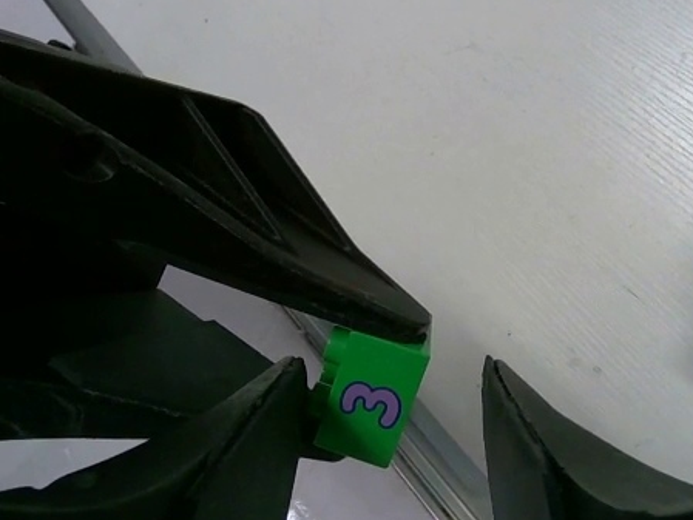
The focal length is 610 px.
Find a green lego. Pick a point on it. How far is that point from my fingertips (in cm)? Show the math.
Where the fingertips would meet: pixel (394, 371), depth ~ 14.9 cm
Green lego: pixel (366, 391), depth ~ 14.2 cm
Ahead = object depth - fingertip depth = 14.2 - 14.9 = -0.7 cm
Right of the fingertips ~ -0.6 cm
Down from the fingertips ~ 0.4 cm
Straight-line distance = sqrt(ahead**2 + right**2 + down**2) = sqrt((-0.7)**2 + (-0.6)**2 + 0.4**2) = 1.0 cm
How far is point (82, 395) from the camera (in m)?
0.129
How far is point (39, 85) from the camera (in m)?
0.117
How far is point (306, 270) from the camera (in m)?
0.131
